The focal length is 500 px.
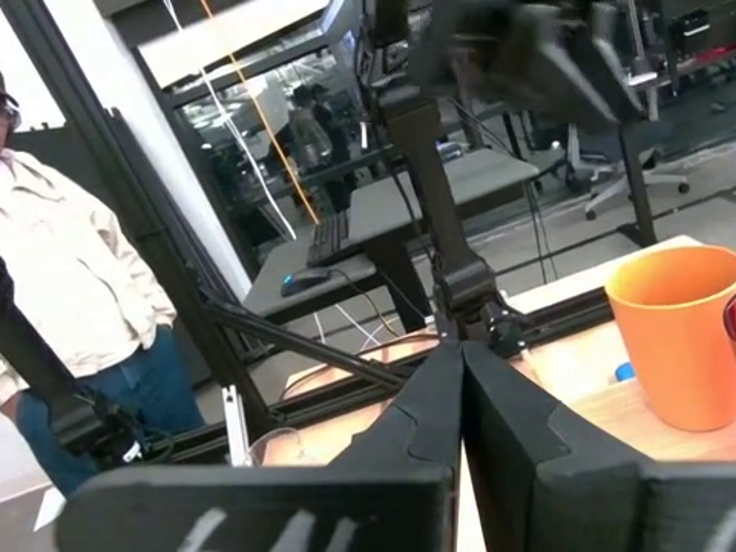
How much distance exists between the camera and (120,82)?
3.461 metres

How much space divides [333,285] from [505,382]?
45.62 inches

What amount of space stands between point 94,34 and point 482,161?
309.3 cm

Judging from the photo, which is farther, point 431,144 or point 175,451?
point 175,451

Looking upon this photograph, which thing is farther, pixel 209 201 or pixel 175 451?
pixel 209 201

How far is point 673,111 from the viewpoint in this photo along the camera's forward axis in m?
3.508

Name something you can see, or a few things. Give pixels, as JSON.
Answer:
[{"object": "person", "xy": [11, 262]}]

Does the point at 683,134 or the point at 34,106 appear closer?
the point at 34,106

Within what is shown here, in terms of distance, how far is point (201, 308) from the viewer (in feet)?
2.425

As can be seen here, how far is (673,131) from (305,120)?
277.3 cm

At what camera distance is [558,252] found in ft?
10.469

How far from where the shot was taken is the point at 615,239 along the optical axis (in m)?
3.075

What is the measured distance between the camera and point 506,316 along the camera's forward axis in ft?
2.383

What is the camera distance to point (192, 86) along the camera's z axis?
361.5cm

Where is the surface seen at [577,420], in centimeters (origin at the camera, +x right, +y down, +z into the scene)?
(2.9, 2.0, 6.6)

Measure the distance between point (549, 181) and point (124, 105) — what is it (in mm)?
3202

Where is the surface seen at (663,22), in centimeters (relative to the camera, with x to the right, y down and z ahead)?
(133.3, -115.0, 210.0)

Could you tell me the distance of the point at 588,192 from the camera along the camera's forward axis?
3.708 meters
